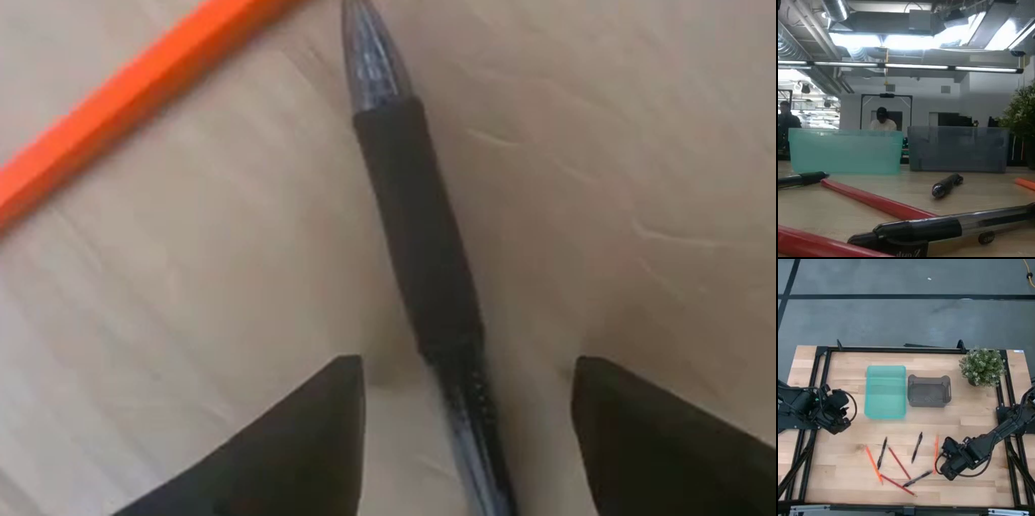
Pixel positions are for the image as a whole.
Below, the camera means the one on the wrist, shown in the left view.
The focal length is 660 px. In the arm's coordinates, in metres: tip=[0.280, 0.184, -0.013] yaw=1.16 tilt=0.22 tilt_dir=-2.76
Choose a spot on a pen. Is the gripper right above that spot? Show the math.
Pen: pixel (421, 250)
Going straight down, the gripper lands at: (491, 390)
Offset right in the picture ≈ -0.011 m
Offset up in the picture ≈ 0.025 m
Picture right, in the arm's axes = (cos(yaw), sin(yaw)) = (cos(1.16), sin(1.16)) = (0.399, 0.917)
Picture up, in the arm's axes = (-sin(yaw), cos(yaw)) = (-0.917, 0.399)
Move = offset right × picture right + offset up × picture up = -0.011 × (0.399, 0.917) + 0.025 × (-0.917, 0.399) = (-0.027, 0.000) m
Goal = tip + move = (0.280, 0.184) + (-0.027, 0.000) = (0.253, 0.184) m
Distance to move = √((-0.027)² + 0.000²) = 0.027 m
Lined up (within 0.02 m)? 0.027 ≥ 0.02, so no
